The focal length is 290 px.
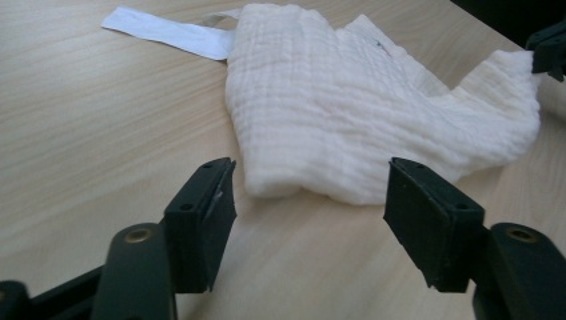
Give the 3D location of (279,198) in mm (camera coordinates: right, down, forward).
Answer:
(-2, 21, 159)

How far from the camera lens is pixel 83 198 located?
5.10 inches

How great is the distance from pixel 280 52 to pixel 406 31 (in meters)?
0.229

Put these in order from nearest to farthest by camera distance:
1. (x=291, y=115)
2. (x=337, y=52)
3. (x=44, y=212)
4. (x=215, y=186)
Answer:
(x=215, y=186), (x=44, y=212), (x=291, y=115), (x=337, y=52)

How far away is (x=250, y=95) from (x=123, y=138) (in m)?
0.072

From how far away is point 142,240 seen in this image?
6.5 centimetres

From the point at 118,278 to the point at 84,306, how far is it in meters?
0.015

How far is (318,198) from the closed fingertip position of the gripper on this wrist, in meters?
0.056

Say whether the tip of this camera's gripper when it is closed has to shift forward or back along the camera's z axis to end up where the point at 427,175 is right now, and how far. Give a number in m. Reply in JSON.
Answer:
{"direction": "back", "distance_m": 0.026}

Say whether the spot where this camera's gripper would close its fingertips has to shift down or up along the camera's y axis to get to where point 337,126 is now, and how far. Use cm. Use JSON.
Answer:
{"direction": "up", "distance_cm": 2.7}

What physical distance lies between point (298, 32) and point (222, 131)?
8.3 cm

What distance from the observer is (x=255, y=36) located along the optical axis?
0.640 ft

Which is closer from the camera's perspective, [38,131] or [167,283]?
[167,283]

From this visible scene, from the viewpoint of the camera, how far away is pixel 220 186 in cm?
8.5

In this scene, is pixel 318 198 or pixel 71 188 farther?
pixel 318 198

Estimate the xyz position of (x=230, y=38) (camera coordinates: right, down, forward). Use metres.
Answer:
(-0.042, -0.096, 0.227)

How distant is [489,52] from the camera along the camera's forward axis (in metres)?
0.376

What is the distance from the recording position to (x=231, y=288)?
0.419ft

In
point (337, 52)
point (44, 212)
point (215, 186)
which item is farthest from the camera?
point (337, 52)

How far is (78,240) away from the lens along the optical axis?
120 mm

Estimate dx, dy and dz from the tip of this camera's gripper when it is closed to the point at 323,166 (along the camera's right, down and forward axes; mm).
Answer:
(11, -4, 37)

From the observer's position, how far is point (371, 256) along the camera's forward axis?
156 mm

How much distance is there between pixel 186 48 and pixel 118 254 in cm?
18.0

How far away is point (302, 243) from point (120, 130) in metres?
0.113

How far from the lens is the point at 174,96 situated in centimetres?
17.8

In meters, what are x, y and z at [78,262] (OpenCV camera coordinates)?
(-0.083, 0.041, 0.116)

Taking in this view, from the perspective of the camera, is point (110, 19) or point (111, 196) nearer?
point (111, 196)
